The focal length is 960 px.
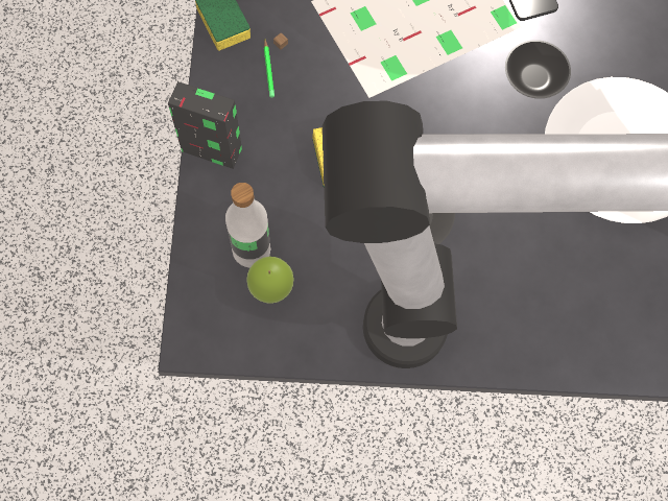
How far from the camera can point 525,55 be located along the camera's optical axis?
63.76 inches

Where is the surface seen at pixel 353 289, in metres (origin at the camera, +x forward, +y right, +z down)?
(1.486, 0.030, 0.061)

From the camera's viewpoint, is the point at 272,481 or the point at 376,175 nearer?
the point at 376,175

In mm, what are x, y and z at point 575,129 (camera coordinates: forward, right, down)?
(1579, 396, -197)

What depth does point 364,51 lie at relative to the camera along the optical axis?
1.62 metres

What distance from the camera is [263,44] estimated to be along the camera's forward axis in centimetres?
162.4

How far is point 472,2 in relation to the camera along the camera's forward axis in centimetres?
166.2

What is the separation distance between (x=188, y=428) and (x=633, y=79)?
1282mm

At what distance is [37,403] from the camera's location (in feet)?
7.46

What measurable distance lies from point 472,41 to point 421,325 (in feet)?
2.00

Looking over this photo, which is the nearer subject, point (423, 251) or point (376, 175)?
point (376, 175)

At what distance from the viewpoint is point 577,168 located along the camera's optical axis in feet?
2.93

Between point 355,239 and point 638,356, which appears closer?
point 355,239

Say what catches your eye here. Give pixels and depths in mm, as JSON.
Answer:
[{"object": "bowl", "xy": [538, 69], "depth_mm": 1617}, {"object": "bottle", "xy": [247, 227], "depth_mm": 1346}, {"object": "box", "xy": [206, 124], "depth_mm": 1421}]

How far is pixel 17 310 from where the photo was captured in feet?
7.70

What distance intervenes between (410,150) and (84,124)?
1.81m

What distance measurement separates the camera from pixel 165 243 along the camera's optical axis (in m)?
2.41

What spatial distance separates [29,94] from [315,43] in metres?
1.20
